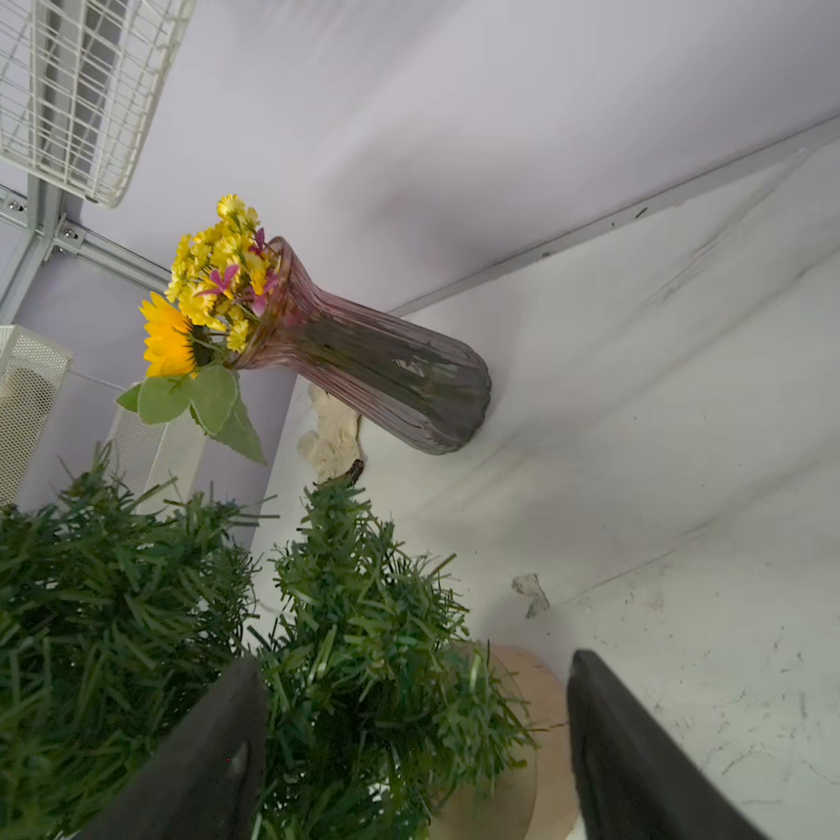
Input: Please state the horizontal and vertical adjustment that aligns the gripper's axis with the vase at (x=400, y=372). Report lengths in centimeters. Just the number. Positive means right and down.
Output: (-1.0, 5.9)
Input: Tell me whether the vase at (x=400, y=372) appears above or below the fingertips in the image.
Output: above
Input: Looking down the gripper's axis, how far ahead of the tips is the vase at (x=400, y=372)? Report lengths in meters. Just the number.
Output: 0.297
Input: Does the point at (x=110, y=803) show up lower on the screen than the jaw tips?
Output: yes
